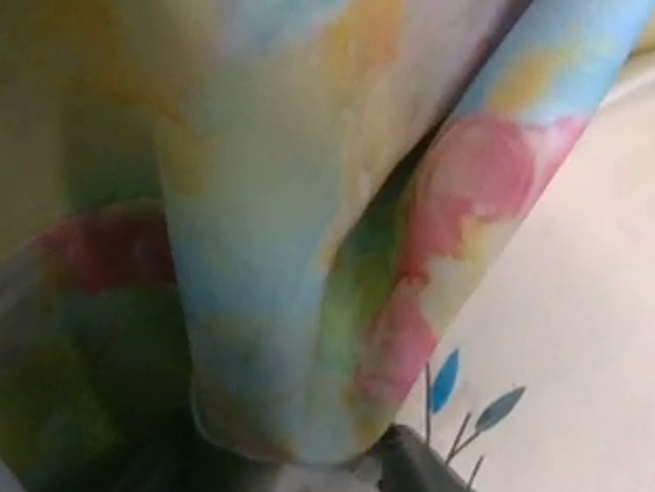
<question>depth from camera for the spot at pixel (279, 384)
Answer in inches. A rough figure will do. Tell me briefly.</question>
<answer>Along the camera's viewing axis, the spot at pixel (279, 384) is 4 in out.</answer>
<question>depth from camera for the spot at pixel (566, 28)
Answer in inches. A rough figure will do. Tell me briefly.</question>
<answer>Along the camera's viewing axis, the spot at pixel (566, 28) is 4 in out.</answer>
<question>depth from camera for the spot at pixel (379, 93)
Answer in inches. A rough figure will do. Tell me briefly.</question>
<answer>Along the camera's viewing axis, the spot at pixel (379, 93) is 4 in out.</answer>
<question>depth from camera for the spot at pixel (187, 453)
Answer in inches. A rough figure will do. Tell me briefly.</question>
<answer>Along the camera's viewing axis, the spot at pixel (187, 453) is 5 in out.</answer>
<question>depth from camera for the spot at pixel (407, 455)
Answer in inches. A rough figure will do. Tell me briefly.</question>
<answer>Along the camera's viewing axis, the spot at pixel (407, 455) is 5 in out.</answer>
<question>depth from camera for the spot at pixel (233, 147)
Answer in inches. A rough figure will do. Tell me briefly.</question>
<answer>Along the camera's viewing axis, the spot at pixel (233, 147) is 3 in out.</answer>
